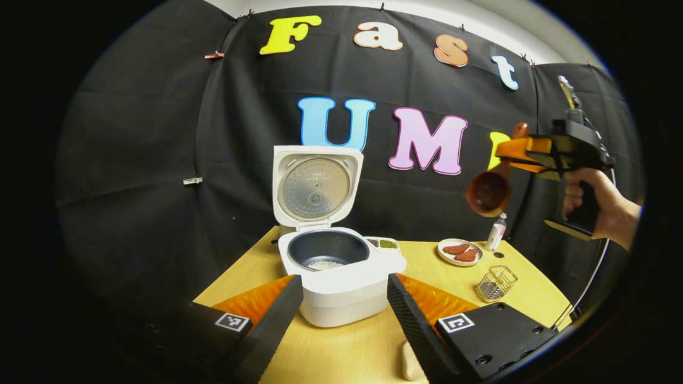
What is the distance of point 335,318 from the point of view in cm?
31.9

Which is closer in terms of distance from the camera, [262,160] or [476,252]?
[476,252]

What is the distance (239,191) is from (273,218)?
22.5cm

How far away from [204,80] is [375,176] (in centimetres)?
101.2

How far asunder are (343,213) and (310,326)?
0.384 meters

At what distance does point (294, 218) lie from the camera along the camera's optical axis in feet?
1.751

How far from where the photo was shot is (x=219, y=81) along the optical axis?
0.704 metres

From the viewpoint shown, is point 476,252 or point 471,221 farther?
point 471,221

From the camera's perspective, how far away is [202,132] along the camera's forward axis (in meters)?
0.745

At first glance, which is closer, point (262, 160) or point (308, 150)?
point (308, 150)

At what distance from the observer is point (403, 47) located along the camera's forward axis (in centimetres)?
66.9

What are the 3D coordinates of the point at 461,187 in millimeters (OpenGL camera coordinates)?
(558, 20, -797)

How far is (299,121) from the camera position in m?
0.793

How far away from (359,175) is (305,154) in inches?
6.87

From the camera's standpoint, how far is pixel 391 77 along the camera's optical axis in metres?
0.722

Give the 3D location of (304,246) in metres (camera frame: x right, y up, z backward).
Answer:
(-0.104, -0.172, -0.527)

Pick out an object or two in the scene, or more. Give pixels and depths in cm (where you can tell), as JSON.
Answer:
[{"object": "table", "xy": [354, 349]}, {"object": "bottle", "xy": [497, 232], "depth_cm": 64.8}]

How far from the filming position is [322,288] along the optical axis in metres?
0.298
